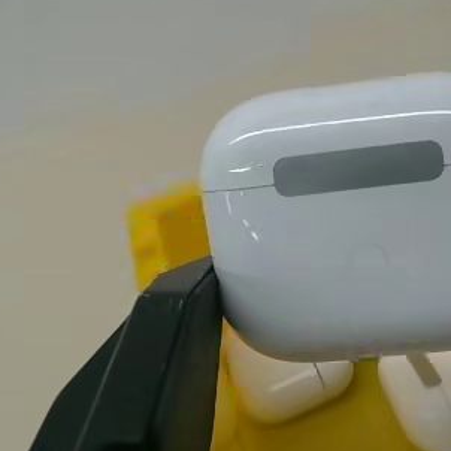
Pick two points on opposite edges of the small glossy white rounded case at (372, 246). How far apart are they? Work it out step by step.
Real size: about 4.1 cm
Endpoints: (354, 85), (384, 353)
Size in the image = sqrt((384 - 354)^2 + (353 - 85)^2) = 270 px
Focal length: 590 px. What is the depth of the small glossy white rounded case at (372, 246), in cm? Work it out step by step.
Distance = focal length * real size / size in the image = 590 * 4.1 / 270 = 9.0 cm
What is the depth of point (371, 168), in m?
0.086
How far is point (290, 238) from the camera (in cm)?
8.8
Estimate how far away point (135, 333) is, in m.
0.074
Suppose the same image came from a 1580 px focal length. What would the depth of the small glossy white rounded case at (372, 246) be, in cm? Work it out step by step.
Distance = focal length * real size / size in the image = 1580 * 4.1 / 270 = 24.0 cm
